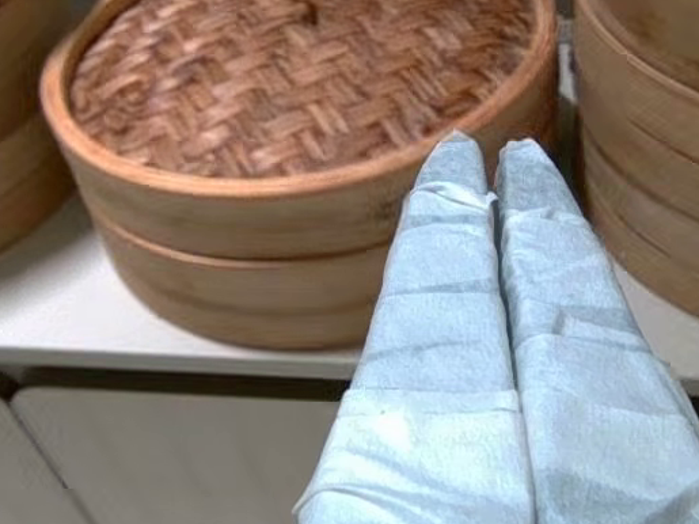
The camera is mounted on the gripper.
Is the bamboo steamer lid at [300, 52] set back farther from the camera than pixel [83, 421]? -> no
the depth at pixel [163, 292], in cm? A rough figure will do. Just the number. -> 47
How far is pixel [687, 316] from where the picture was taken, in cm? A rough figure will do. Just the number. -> 43
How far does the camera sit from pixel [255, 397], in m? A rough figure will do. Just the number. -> 0.50
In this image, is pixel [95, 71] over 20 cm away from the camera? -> yes
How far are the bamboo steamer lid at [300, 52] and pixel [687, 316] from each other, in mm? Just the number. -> 238
